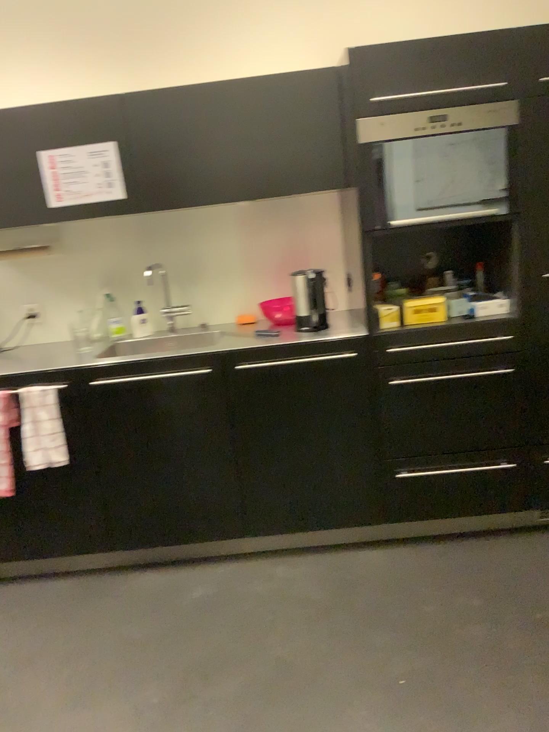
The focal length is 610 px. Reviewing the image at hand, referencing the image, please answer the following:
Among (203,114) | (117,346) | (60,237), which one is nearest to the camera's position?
(203,114)

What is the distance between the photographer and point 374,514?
2475 mm

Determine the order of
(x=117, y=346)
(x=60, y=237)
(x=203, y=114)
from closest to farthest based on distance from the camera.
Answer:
1. (x=203, y=114)
2. (x=117, y=346)
3. (x=60, y=237)

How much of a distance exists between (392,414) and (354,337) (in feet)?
1.11

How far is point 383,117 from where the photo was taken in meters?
2.11

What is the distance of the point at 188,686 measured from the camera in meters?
1.85

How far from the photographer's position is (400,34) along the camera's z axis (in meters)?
2.56

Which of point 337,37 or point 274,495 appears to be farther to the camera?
point 337,37

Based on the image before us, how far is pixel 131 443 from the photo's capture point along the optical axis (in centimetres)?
239

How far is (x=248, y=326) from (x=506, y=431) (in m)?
1.20

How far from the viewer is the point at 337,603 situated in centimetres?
217

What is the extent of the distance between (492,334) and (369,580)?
40.6 inches

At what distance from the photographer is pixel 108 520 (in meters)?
2.46

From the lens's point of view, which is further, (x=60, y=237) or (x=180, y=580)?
(x=60, y=237)

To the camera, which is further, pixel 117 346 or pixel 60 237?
pixel 60 237

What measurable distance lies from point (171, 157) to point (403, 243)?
106 centimetres

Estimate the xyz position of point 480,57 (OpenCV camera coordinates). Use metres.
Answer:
(0.70, -1.01, 2.06)

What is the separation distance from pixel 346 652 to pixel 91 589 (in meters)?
1.07

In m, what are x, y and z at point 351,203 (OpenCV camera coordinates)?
(0.31, -0.62, 2.42)

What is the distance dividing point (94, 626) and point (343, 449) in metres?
1.12

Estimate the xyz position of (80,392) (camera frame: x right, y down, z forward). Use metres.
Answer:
(-0.74, 0.13, 2.33)

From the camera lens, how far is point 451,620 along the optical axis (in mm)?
2014

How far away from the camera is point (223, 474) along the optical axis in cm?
241
